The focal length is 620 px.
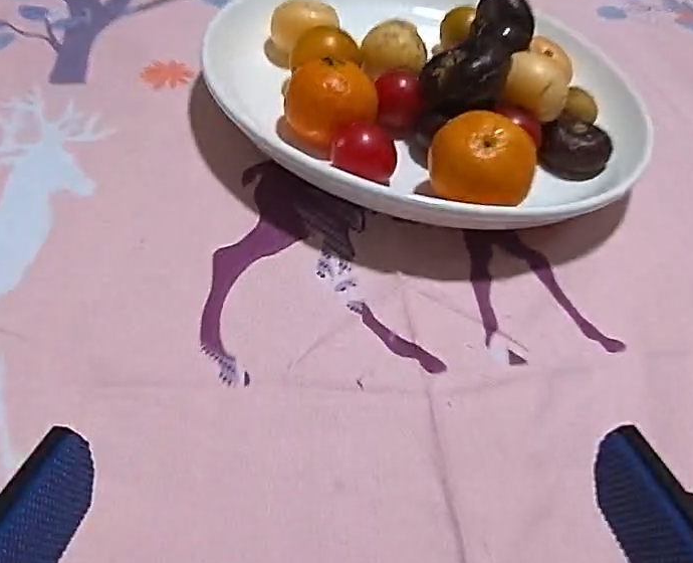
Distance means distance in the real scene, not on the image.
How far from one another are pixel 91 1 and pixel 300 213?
274 millimetres

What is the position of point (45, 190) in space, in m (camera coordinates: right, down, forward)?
(-0.145, -0.043, 0.271)

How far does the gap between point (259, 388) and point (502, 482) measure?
0.310 feet

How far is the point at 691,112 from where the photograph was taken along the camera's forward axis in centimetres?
40.7

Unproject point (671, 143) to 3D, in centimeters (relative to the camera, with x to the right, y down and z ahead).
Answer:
(22.3, -9.3, 37.4)

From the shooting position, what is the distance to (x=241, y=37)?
34.0 centimetres

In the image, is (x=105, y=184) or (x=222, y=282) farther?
(x=105, y=184)

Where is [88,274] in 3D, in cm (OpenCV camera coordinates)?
(-10.8, -0.2, 24.4)

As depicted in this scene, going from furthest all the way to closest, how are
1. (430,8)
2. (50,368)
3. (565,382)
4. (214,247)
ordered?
(430,8) → (214,247) → (565,382) → (50,368)

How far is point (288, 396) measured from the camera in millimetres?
223

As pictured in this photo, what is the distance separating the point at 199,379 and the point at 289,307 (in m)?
0.049

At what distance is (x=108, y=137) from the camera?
302mm

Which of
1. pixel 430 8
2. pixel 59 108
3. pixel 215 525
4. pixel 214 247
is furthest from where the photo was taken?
pixel 430 8

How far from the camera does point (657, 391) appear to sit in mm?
241

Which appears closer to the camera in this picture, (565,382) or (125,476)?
(125,476)

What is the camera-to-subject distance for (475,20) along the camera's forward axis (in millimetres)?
344

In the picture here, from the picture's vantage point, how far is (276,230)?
27.5cm

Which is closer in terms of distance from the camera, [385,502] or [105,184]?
[385,502]

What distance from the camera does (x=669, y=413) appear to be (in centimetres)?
23.4

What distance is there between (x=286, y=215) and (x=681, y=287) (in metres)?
0.202

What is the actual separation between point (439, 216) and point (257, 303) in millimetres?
83

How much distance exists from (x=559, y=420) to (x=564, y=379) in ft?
0.066

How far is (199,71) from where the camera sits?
351 millimetres
